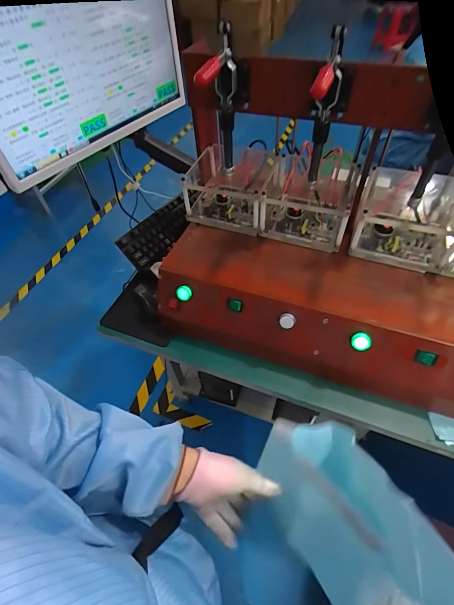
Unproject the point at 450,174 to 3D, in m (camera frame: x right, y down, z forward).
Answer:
(0.378, -0.218, 0.542)

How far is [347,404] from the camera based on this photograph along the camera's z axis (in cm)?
60.0

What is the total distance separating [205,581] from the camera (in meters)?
0.461

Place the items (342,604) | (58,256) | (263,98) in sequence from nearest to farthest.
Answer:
(342,604) → (263,98) → (58,256)

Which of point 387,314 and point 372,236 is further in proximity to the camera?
point 372,236

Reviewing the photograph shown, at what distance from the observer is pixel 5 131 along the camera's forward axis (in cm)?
50.7

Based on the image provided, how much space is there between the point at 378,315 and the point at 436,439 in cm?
23.8

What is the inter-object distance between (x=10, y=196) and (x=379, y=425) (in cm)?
268.1

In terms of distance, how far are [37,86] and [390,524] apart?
730 millimetres

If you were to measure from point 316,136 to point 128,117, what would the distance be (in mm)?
410

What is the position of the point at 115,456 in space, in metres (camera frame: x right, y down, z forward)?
(-0.115, 0.158, 0.329)

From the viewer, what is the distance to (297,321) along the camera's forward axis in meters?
0.560

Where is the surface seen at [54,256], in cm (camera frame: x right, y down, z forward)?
(-113.4, -30.1, 210.4)

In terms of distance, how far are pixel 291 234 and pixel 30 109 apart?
491mm

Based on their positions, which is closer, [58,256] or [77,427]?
[77,427]

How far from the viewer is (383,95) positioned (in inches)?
17.27

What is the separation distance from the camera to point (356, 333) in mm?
530

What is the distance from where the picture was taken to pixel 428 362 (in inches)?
19.90

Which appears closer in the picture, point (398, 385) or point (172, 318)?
point (398, 385)

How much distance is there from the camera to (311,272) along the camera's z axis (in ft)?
1.900

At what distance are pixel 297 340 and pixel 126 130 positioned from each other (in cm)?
53.4

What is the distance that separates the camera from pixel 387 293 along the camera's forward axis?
1.796 feet

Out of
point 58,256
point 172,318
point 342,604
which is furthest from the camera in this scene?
point 58,256
